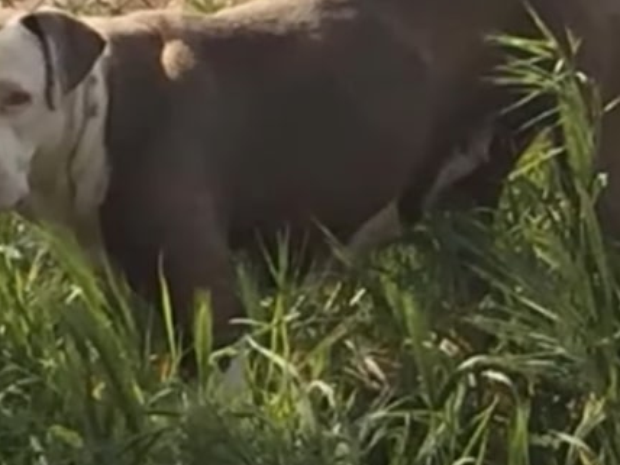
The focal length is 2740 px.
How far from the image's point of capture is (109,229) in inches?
150

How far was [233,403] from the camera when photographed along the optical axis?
329 cm

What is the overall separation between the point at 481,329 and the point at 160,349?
0.43 m

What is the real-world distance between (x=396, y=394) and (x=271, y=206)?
55cm

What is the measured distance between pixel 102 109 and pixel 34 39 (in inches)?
6.6

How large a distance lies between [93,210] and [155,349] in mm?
249

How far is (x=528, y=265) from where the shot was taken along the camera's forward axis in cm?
369

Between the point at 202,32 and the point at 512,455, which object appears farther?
the point at 202,32

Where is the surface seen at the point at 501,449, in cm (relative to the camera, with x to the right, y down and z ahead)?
(25, 28, 353)

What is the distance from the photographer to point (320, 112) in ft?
13.2

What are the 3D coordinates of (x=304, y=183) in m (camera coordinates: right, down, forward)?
(-0.01, -0.07, 4.01)

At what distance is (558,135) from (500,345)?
0.62 metres

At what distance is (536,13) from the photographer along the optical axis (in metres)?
4.11

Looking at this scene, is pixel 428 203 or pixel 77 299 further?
pixel 428 203

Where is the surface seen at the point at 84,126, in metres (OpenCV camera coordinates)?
(-0.31, -0.15, 3.76)

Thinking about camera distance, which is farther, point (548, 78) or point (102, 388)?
point (548, 78)

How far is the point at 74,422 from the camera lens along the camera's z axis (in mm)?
3231

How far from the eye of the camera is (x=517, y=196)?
4118 millimetres

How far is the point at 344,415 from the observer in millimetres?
3372

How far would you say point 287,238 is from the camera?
13.1 ft

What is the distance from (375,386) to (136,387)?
1.43 feet
